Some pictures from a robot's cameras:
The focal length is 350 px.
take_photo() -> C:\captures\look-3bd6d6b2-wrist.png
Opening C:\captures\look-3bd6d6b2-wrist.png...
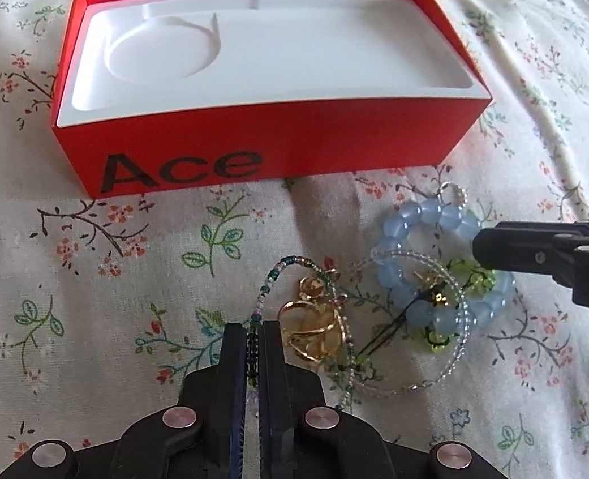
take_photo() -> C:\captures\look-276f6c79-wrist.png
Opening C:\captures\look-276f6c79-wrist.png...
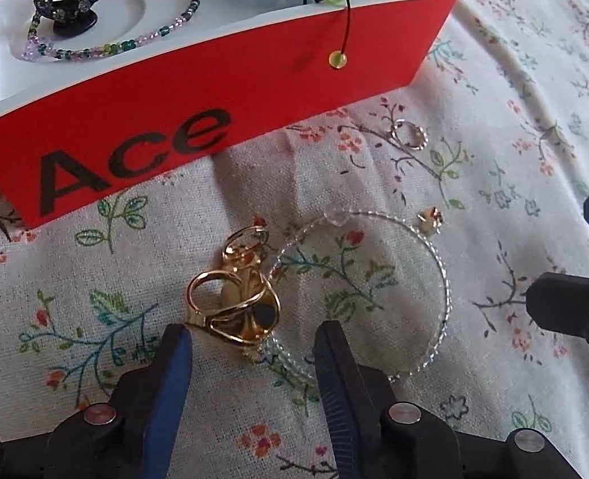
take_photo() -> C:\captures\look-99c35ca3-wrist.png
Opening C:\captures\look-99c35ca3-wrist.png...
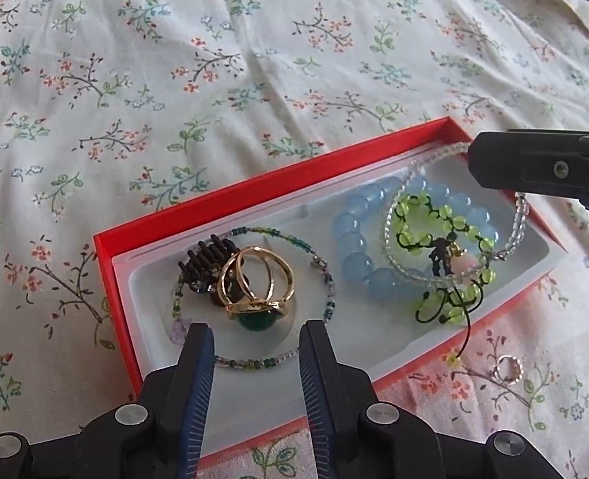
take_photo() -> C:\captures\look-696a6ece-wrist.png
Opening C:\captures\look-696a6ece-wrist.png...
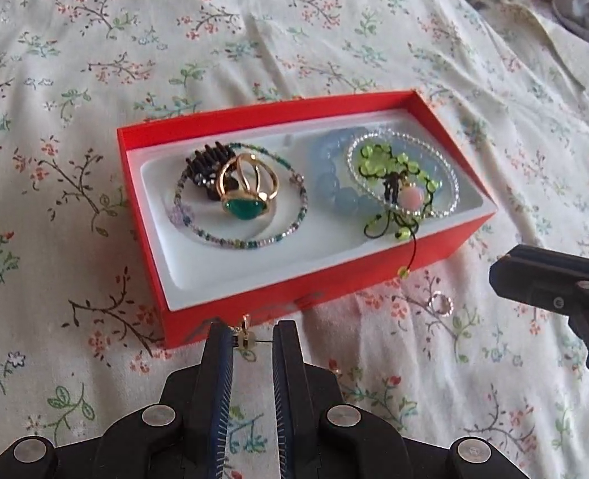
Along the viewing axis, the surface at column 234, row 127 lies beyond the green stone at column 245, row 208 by 0.027m.
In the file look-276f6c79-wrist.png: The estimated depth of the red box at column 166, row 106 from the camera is 0.112m.
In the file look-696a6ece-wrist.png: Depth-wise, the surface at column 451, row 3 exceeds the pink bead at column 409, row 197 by 0.250m.
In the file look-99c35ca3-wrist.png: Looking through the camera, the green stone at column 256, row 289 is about 0.151m away.
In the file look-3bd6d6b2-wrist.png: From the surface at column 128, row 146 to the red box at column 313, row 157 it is 0.078m.
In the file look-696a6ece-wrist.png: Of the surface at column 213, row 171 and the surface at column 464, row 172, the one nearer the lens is the surface at column 213, row 171.
